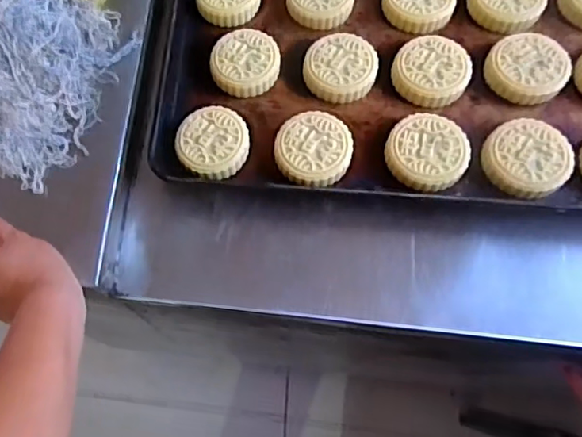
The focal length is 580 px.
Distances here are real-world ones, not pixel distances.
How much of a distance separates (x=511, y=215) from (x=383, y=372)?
822mm

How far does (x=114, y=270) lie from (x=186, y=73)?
0.218 meters

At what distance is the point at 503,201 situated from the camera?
1.843 feet

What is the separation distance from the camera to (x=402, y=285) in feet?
1.838

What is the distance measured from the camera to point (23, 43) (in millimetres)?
505

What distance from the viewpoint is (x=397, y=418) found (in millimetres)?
1336

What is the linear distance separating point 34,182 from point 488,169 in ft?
1.395

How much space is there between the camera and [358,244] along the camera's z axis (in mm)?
574

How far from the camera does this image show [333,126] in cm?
55.7

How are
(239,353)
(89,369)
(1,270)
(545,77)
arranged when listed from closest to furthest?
(1,270) < (545,77) < (89,369) < (239,353)

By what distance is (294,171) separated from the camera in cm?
54.6

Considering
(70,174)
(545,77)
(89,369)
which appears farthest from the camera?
(89,369)

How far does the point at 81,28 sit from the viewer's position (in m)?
0.545

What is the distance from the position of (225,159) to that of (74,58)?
0.601 feet

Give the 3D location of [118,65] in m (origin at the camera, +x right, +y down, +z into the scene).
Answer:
(-0.177, -0.157, 0.561)

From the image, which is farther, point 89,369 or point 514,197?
point 89,369

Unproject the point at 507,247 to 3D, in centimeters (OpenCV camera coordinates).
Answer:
(19.5, 2.3, 57.9)

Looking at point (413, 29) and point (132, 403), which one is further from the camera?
point (132, 403)

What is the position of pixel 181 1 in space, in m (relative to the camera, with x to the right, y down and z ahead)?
(-0.122, -0.242, 0.613)

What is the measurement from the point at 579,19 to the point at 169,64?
41.9cm

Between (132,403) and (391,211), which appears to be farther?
(132,403)

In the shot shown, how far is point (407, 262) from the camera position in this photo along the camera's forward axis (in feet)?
1.862

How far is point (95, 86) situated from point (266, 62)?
177 millimetres
